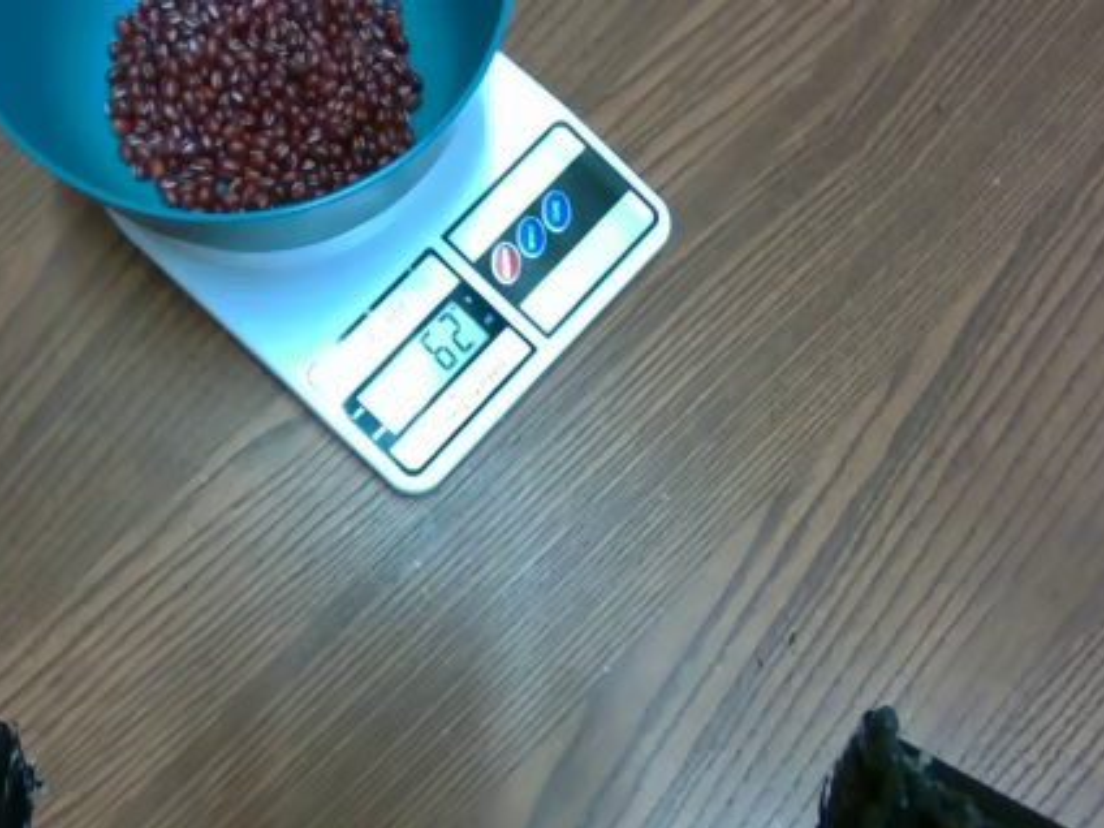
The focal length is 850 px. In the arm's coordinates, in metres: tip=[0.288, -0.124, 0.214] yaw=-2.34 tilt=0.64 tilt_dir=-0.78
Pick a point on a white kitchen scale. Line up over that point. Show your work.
White kitchen scale: pixel (412, 316)
Spot straight below the gripper: (434, 669)
Gap right in the picture ~ -0.009 m
Gap up in the picture ~ 0.129 m
Picture right, in the arm's axes = (cos(yaw), sin(yaw)) = (cos(-2.34), sin(-2.34)) = (-0.696, -0.718)
Picture up, in the arm's axes = (-sin(yaw), cos(yaw)) = (0.718, -0.696)
Move = gap right * picture right + gap up * picture up = -0.009 * (-0.696, -0.718) + 0.129 * (0.718, -0.696) = (0.099, -0.083) m
Goal = tip + move = (0.288, -0.124) + (0.099, -0.083) = (0.387, -0.207) m
Length of the move = sqrt(0.099**2 + (-0.083)**2) = 0.129 m
Lined up before moving (within 0.02 m)? 0.129 >= 0.02, so no
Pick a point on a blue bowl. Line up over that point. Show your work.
Blue bowl: pixel (29, 42)
Spot straight below the gripper: (434, 669)
Gap right in the picture ~ -0.133 m
Gap up in the picture ~ 0.200 m
Picture right, in the arm's axes = (cos(yaw), sin(yaw)) = (cos(-2.34), sin(-2.34)) = (-0.696, -0.718)
Picture up, in the arm's axes = (-sin(yaw), cos(yaw)) = (0.718, -0.696)
Move = gap right * picture right + gap up * picture up = -0.133 * (-0.696, -0.718) + 0.200 * (0.718, -0.696) = (0.236, -0.044) m
Goal = tip + move = (0.288, -0.124) + (0.236, -0.044) = (0.524, -0.168) m
Length of the move = sqrt(0.236**2 + (-0.044)**2) = 0.240 m
Lined up before moving (within 0.02 m)? 0.240 >= 0.02, so no
